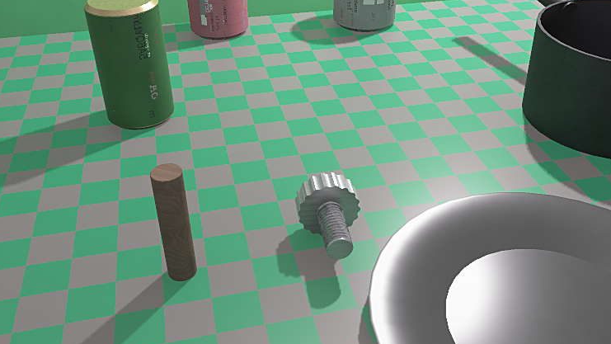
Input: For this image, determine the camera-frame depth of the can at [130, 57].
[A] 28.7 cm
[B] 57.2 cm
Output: [B]
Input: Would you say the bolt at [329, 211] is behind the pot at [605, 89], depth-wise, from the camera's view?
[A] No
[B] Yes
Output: [A]
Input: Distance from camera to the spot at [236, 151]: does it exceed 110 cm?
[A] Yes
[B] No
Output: [B]
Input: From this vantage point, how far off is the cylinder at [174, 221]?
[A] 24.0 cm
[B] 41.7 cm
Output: [B]
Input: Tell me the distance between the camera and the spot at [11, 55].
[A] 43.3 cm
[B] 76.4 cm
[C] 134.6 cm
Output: [B]
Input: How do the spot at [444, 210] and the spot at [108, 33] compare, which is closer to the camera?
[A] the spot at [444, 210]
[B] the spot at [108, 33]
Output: [A]
